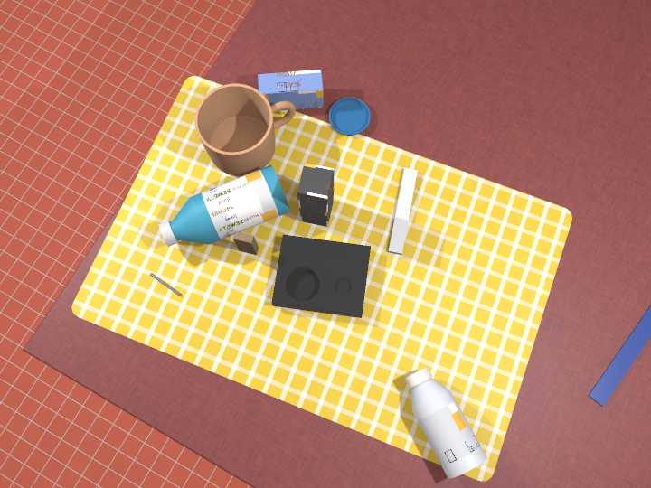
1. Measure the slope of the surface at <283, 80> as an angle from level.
0°
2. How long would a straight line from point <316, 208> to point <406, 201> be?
13.3 cm
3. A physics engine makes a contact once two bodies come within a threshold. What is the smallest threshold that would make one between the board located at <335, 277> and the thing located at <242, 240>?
3.0 cm
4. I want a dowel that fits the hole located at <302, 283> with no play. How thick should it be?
4.4 cm
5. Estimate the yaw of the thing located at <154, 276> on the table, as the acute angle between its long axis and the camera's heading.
54°
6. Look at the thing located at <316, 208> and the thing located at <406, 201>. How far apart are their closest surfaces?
8.2 cm
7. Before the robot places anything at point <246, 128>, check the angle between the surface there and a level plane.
0°
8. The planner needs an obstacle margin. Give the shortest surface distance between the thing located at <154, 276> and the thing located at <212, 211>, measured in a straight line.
4.3 cm
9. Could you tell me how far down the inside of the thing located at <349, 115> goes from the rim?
0.7 cm
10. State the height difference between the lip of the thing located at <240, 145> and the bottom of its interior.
7.4 cm
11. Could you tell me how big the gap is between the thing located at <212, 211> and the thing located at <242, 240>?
0.6 cm
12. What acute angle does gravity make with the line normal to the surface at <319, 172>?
0°
